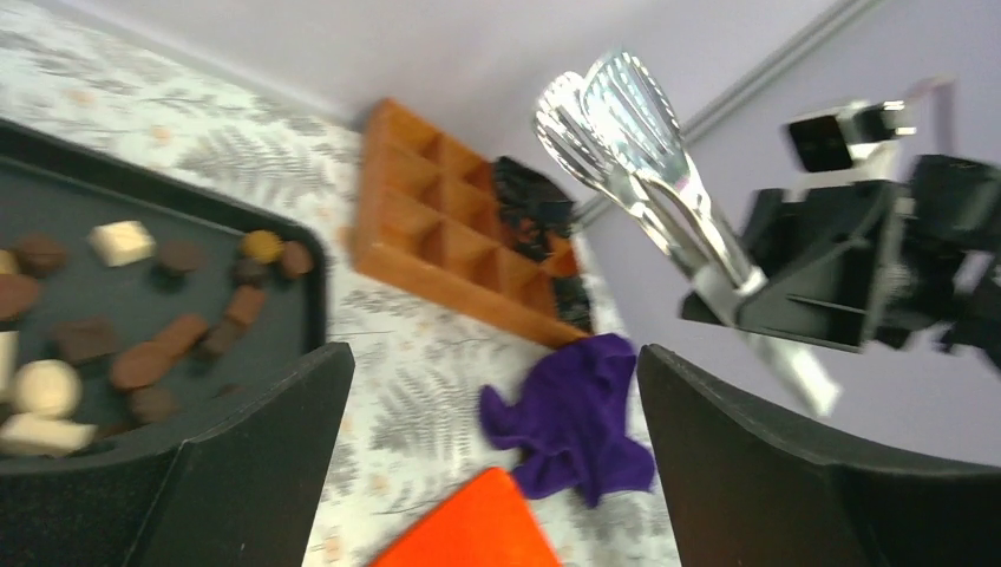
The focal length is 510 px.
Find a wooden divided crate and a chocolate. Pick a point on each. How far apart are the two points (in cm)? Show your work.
Wooden divided crate: pixel (432, 236), depth ≈ 59.7 cm
Chocolate: pixel (85, 337), depth ≈ 31.0 cm
Offset in the image plane ≈ 19.8 cm
Depth offset = 59.7 − 31.0 = 28.7 cm
Distance = √(offset in the image plane² + depth offset²) = √(19.8² + 28.7²) = 34.9 cm
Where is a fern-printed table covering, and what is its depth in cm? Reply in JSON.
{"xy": [95, 91], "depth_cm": 42.3}
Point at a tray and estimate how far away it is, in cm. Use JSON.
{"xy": [71, 189], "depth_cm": 36.8}
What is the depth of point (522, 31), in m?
0.635
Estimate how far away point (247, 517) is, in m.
0.089
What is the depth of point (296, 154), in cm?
54.9
